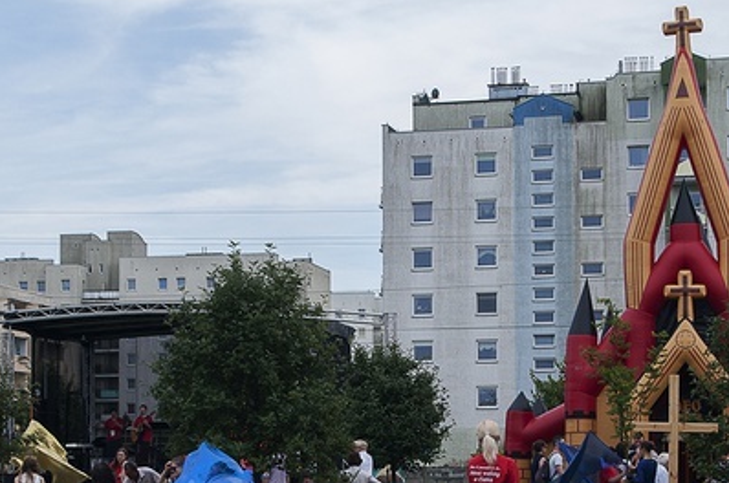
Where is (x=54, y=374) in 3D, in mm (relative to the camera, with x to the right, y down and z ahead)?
(-7906, 3382, 40342)

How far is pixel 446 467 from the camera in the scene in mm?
68939

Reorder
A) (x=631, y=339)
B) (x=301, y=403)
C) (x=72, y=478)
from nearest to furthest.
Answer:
(x=301, y=403) → (x=72, y=478) → (x=631, y=339)

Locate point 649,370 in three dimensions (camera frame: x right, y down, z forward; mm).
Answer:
(6293, 2851, 34920)

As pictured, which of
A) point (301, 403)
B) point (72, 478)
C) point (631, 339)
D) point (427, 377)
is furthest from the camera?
point (427, 377)

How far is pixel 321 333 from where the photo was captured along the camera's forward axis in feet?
83.0

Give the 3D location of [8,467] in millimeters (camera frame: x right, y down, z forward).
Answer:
(-6911, 4386, 30647)

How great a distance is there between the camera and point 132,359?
136ft

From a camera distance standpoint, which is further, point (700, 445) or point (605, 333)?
point (605, 333)

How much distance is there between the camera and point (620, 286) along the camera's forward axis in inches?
3143

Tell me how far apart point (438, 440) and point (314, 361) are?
24.7 meters

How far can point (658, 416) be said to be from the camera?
38006 millimetres

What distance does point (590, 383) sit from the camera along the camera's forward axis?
128ft

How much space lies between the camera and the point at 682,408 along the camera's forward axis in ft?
107

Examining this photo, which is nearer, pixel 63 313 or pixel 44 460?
pixel 44 460

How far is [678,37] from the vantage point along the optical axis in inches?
1549

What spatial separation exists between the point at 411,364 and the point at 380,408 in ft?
7.54

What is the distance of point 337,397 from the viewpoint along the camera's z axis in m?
24.7

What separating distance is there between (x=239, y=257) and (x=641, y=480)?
7555mm

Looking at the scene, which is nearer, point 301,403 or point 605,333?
point 301,403

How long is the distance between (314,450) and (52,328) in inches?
695

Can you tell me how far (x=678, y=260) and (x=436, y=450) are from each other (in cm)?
1427

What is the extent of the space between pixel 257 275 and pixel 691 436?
330 inches
